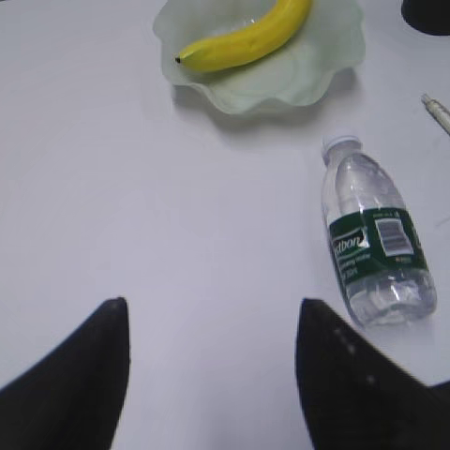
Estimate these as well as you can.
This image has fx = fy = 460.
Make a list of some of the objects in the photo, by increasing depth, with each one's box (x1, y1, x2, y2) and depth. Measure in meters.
1. clear plastic water bottle: [322, 135, 437, 326]; 0.324 m
2. yellow banana: [175, 0, 312, 72]; 0.488 m
3. white bowl: [153, 0, 365, 114]; 0.492 m

